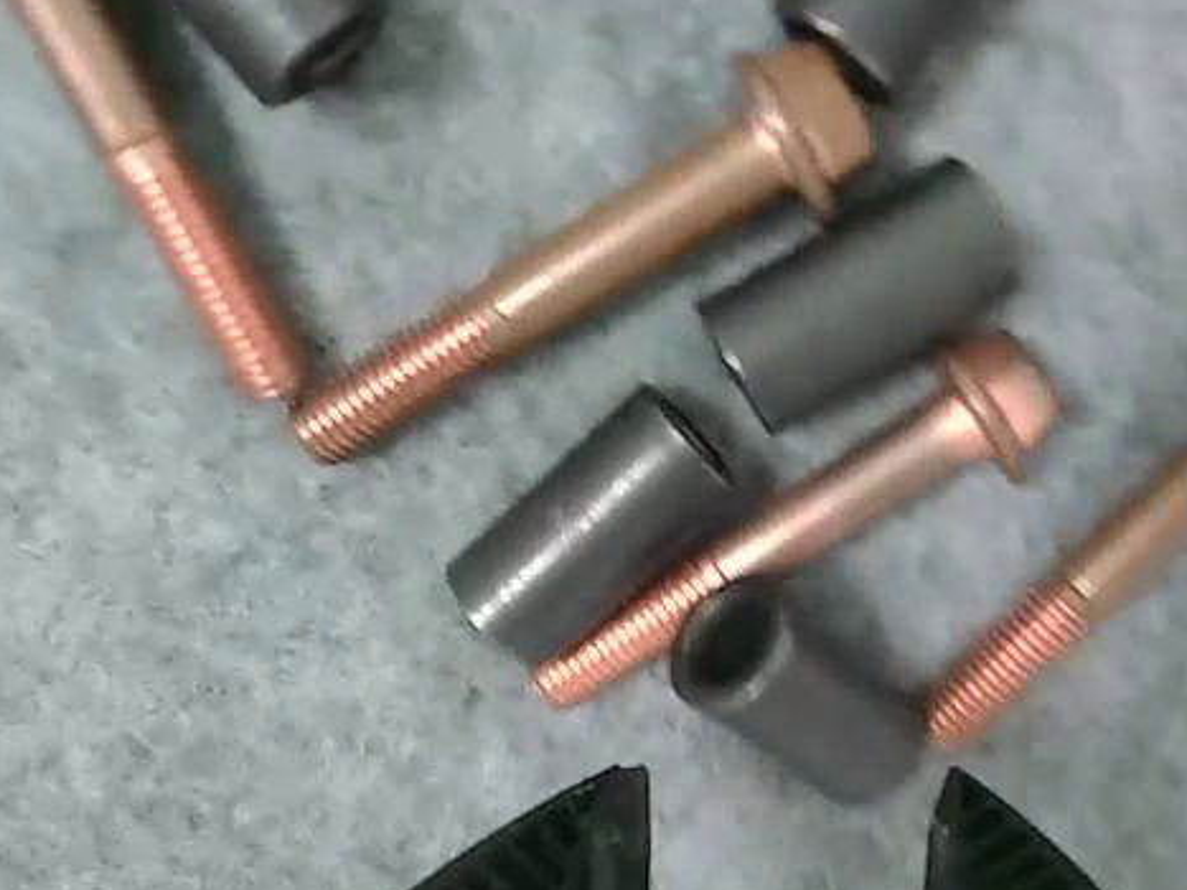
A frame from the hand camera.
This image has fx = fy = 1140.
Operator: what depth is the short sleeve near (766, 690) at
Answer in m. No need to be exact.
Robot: That's 0.14 meters.
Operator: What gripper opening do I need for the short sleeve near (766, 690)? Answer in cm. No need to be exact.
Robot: It measures about 2 centimeters.
